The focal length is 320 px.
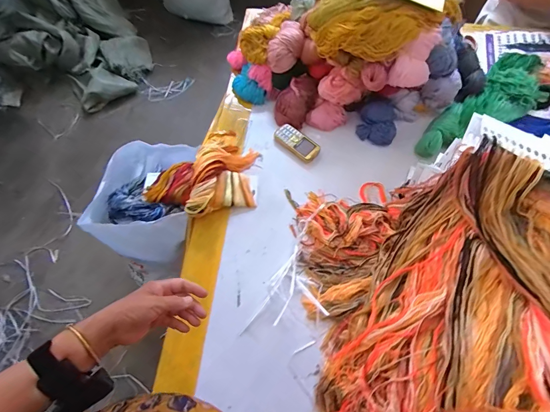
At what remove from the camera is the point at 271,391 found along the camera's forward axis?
610mm

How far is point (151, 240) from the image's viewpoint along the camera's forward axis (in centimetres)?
87.2

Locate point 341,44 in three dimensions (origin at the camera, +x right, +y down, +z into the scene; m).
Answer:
(0.146, -0.352, 0.693)

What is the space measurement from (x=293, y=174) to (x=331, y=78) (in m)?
0.253

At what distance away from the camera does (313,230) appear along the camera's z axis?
72.8 cm

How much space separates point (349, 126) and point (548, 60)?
63.3cm

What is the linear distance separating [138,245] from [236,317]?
0.383 m

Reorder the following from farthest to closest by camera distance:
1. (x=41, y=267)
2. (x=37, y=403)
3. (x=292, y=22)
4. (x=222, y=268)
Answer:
(x=41, y=267)
(x=292, y=22)
(x=222, y=268)
(x=37, y=403)

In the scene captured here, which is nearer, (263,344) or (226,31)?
(263,344)

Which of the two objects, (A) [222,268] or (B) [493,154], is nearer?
(B) [493,154]

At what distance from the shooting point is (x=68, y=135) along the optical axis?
1.708 metres

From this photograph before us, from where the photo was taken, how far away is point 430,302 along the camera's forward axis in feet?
1.587

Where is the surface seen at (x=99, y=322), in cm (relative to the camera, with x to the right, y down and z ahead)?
(-21.7, 14.5, 39.4)

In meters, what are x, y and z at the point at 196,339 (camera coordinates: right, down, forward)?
(-0.160, 0.272, 0.646)

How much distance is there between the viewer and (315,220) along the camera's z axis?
2.411 feet

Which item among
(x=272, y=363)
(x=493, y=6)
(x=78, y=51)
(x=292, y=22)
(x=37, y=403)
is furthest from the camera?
(x=78, y=51)

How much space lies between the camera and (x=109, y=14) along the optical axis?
1.976 metres

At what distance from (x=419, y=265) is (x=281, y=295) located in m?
0.279

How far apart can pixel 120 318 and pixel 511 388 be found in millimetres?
499

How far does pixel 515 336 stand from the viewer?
41.9 centimetres

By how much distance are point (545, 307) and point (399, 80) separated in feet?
1.719

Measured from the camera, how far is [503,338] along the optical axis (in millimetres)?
424

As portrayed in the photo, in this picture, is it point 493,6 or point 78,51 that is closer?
point 493,6
